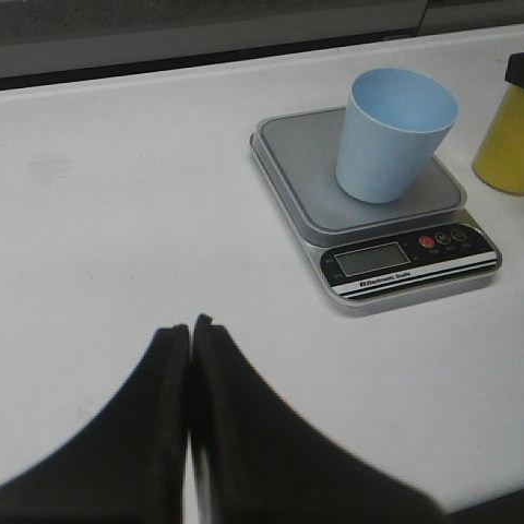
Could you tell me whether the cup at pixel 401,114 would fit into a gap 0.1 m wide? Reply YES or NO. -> YES
